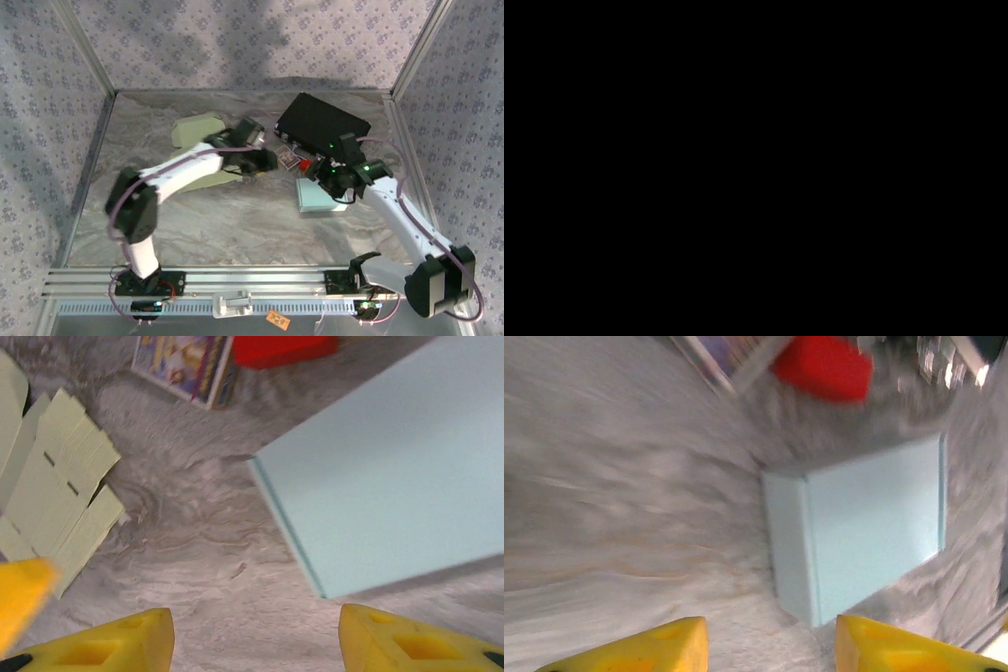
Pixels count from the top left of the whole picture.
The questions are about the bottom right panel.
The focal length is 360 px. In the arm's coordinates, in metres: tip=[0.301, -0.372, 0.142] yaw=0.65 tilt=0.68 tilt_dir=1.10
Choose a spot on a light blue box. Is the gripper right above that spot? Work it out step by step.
Light blue box: at (869, 519)
Going straight down, the gripper lands at: (635, 535)
Error right in the image ≈ 0.142 m
Error up in the image ≈ -0.003 m
Image right, in the arm's axes = (cos(yaw), sin(yaw)) = (cos(0.65), sin(0.65)) = (0.796, 0.605)
Image up, in the arm's axes = (-sin(yaw), cos(yaw)) = (-0.605, 0.796)
Move = error right × image right + error up × image up = 0.142 × (0.796, 0.605) + (-0.003) × (-0.605, 0.796) = (0.115, 0.084) m
New position = tip + move = (0.301, -0.372) + (0.115, 0.084) = (0.416, -0.288) m
Length of the move = √(0.115² + 0.084²) = 0.142 m
Lined up (within 0.02 m)? 0.142 ≥ 0.02, so no
